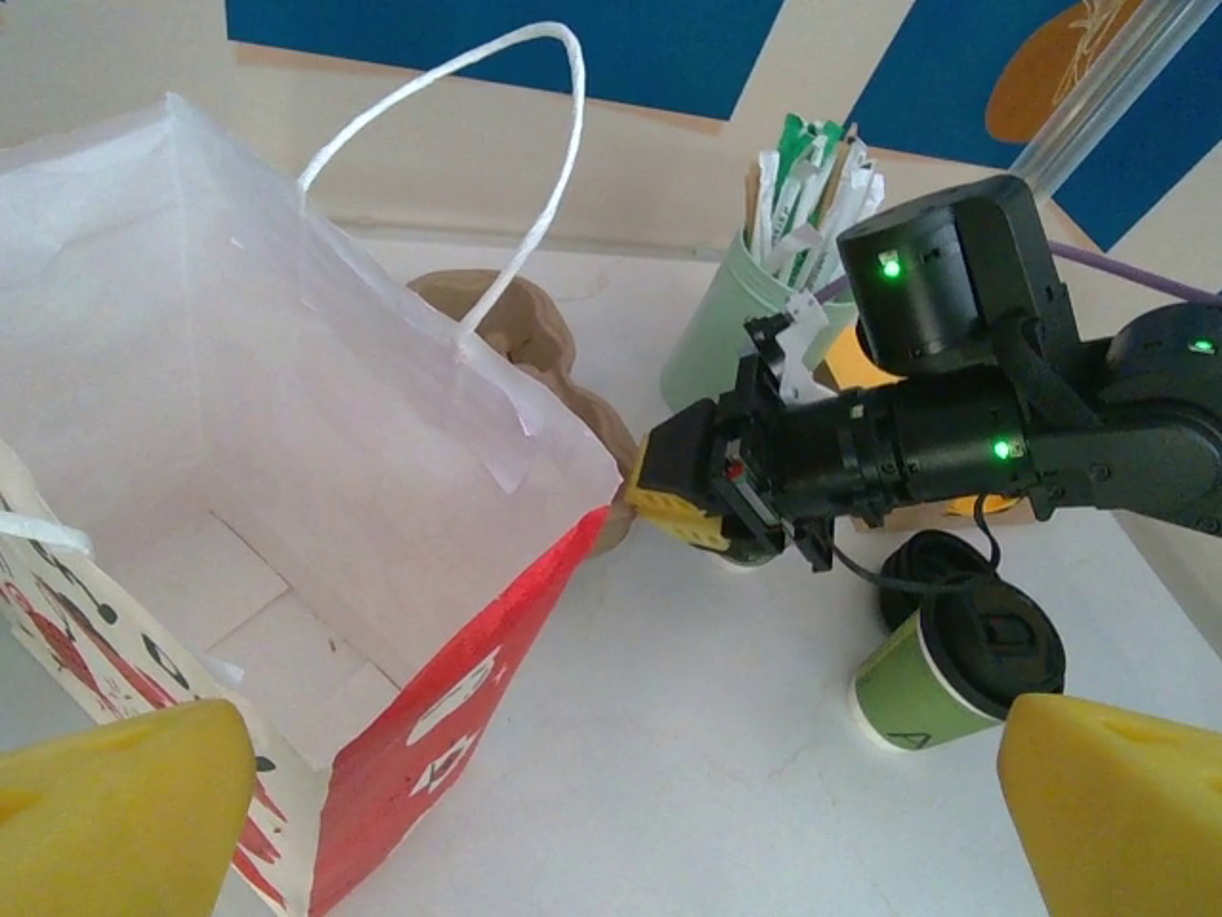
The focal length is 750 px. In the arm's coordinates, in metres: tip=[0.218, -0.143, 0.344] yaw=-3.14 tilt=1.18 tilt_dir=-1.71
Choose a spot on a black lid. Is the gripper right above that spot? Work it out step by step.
Black lid: at (995, 644)
Where the gripper would land: below the image
Gap right in the image: about 0.291 m
Gap up in the image: about 0.157 m
Image right, in the arm's axes = (cos(yaw), sin(yaw)) = (cos(-3.14), sin(-3.14)) = (-1.000, -0.002)
Image up, in the arm's axes = (-sin(yaw), cos(yaw)) = (0.002, -1.000)
Move = gap right * image right + gap up * image up = 0.291 * (-1.000, -0.002) + 0.157 * (0.002, -1.000) = (-0.291, -0.158) m
Goal = tip + move = (0.218, -0.143) + (-0.291, -0.158) = (-0.073, -0.301) m
Distance to move = sqrt((-0.291)^2 + (-0.158)^2) = 0.331 m
Lined up (within 0.02 m)? 0.331 >= 0.02, so no
